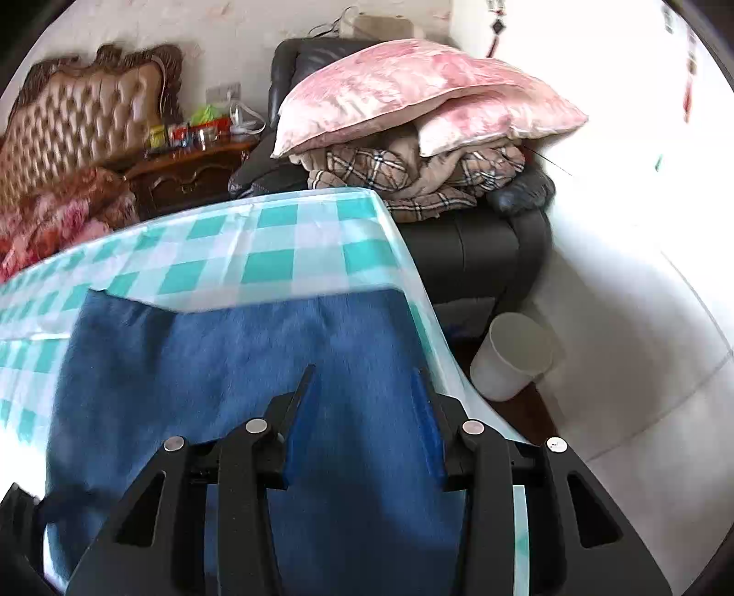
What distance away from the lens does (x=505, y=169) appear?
0.601m

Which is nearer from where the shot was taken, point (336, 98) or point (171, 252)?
point (171, 252)

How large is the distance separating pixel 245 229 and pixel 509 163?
2.087 feet

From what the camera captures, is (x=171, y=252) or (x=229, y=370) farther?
(x=171, y=252)

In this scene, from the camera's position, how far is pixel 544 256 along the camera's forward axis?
0.720m

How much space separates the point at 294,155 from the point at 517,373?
793 mm

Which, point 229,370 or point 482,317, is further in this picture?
point 482,317

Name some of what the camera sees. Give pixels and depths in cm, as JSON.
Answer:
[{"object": "bench", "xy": [275, 256], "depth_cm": 30.1}, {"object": "armchair", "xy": [472, 256], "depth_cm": 65.6}]

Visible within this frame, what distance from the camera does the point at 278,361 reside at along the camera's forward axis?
0.164 metres

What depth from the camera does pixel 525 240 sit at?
68.1 cm

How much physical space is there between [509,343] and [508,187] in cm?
46.5

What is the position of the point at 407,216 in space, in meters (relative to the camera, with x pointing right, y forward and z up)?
(0.088, 0.625, 0.202)

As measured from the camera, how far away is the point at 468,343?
0.920 m

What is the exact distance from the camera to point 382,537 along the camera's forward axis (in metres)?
0.102

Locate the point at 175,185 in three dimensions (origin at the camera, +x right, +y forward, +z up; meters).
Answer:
(-0.711, 0.796, 0.438)

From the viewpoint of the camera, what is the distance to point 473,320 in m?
0.821

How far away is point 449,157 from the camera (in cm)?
58.6

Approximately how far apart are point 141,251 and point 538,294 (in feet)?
3.384
